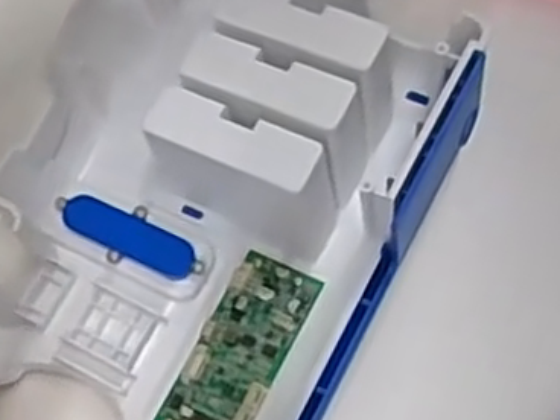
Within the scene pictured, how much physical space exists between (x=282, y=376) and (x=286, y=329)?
17mm

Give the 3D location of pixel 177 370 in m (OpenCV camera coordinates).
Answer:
(-0.036, 0.055, 0.325)

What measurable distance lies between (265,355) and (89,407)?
0.219 ft

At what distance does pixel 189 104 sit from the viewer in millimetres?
305

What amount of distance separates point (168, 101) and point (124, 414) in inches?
4.20

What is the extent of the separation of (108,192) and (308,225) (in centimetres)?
7.6

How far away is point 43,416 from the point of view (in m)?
0.328

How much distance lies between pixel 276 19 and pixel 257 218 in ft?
0.234

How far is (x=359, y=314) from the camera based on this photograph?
1.056 feet

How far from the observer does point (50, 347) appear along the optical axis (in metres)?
0.330

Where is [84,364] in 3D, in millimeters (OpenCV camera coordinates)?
(-68, 53, 323)

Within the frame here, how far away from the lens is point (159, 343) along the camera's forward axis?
1.071ft

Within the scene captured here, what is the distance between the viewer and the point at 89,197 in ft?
1.126

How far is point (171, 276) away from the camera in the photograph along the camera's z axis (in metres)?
0.331

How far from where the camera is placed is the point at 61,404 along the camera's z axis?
0.331 metres

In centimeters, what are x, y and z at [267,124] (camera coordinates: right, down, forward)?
(-0.5, -2.7, 30.1)

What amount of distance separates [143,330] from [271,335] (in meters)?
0.045

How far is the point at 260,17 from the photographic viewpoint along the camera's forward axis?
31.8cm
